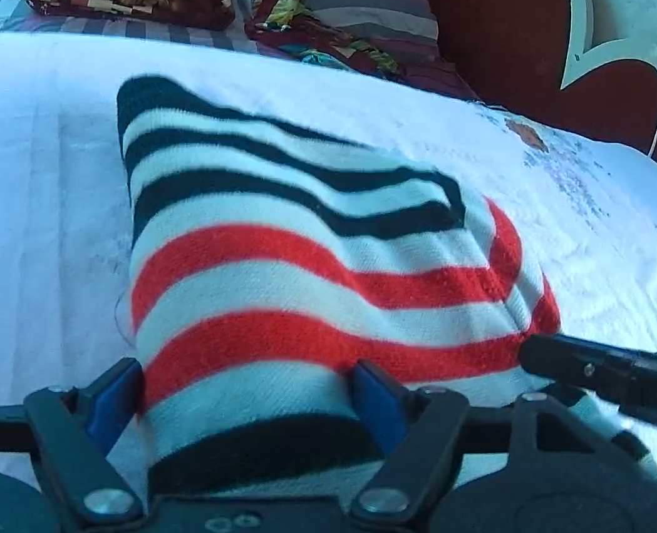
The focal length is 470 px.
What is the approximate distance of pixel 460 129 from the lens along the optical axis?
1.505 ft

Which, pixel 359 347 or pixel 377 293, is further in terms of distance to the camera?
pixel 377 293

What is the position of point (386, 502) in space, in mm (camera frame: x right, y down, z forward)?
(10, 35, 63)

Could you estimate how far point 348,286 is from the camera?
0.178 metres

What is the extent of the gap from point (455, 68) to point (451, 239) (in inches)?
53.15

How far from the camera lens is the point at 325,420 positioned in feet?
0.400

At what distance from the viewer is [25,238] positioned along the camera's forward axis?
18.4 centimetres

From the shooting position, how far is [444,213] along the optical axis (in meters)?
0.244

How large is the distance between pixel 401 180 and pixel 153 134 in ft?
0.441

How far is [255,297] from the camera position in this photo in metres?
0.143

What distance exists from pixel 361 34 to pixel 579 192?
87.4 centimetres

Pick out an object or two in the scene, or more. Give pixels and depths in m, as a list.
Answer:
- red scalloped headboard (511, 14): 1.192 m

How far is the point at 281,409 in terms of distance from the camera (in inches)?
4.70

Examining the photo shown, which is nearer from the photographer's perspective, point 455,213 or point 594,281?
point 455,213

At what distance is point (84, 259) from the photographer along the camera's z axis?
191 mm

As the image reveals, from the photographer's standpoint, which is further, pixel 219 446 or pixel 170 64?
pixel 170 64

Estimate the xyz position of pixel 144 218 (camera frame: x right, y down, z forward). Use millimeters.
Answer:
(-69, -19, 168)

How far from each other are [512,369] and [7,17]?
120.3cm
